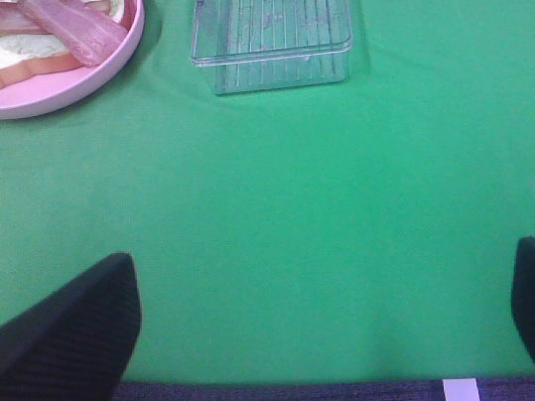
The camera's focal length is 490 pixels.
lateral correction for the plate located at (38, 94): left
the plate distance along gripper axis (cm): 34
